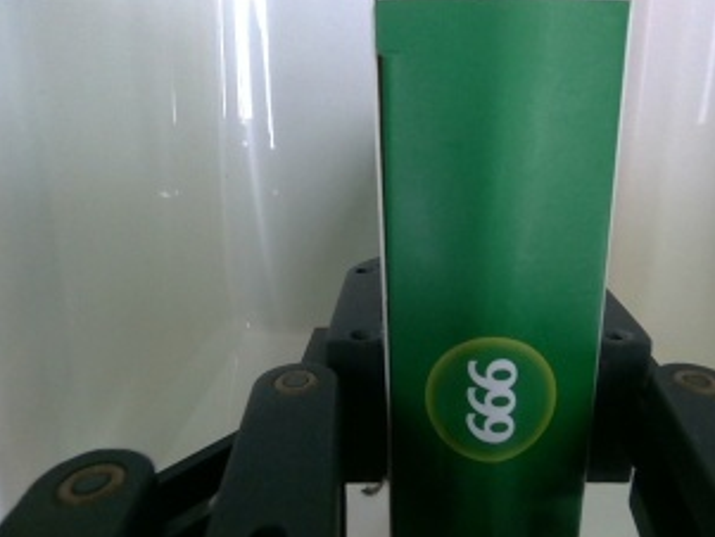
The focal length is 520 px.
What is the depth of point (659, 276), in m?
0.220
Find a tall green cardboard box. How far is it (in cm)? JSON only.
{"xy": [504, 65], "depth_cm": 5.9}
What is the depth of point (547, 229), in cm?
6.5
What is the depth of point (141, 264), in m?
0.196
